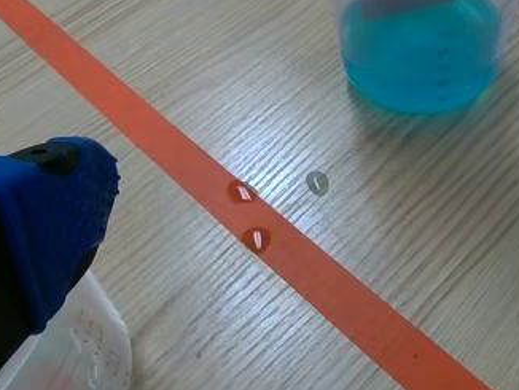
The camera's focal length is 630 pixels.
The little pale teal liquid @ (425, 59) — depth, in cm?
about 26 centimetres
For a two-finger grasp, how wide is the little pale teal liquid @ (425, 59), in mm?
about 66 millimetres
